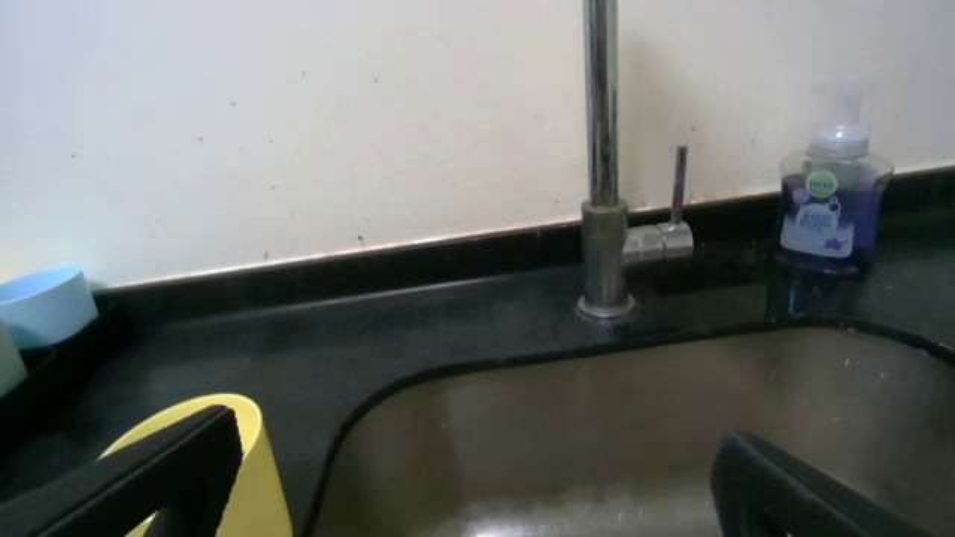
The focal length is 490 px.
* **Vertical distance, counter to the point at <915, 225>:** 0 inches
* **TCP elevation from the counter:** 7 inches
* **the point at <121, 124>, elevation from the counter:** 8 inches
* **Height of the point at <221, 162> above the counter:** 6 inches
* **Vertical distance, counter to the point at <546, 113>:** 6 inches
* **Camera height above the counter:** 10 inches
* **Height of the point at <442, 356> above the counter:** 0 inches
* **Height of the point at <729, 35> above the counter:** 8 inches
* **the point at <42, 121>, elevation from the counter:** 8 inches
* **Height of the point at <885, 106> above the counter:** 5 inches
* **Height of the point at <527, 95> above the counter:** 7 inches
